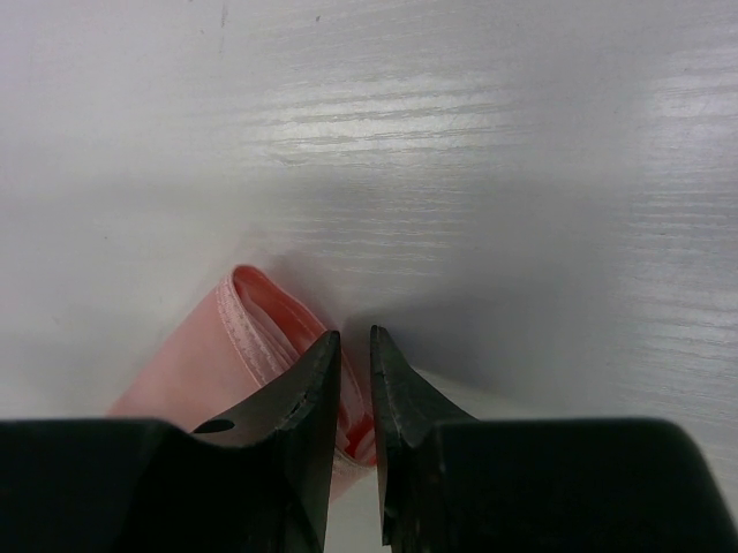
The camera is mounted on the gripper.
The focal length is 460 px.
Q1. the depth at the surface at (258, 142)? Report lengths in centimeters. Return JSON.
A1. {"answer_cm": 14.2}

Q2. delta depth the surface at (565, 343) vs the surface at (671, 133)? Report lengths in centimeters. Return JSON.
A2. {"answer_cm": 2.6}

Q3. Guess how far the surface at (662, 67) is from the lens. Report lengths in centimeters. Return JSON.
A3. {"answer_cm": 9.4}

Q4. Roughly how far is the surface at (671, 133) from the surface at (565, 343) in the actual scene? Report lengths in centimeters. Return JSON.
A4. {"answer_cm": 5.7}

